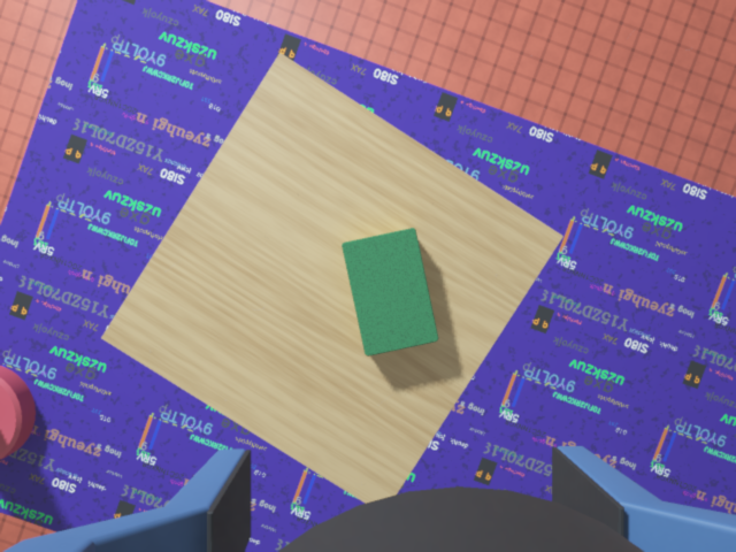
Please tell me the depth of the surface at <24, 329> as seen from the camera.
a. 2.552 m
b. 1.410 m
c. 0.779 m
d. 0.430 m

d

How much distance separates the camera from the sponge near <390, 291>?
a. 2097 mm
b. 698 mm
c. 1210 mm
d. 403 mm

d

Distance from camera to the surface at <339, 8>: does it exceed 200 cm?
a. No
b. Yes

a

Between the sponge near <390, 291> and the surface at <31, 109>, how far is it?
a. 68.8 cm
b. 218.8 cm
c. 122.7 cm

c

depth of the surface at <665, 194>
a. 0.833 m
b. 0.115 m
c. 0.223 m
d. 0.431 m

d

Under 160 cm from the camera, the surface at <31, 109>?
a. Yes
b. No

a

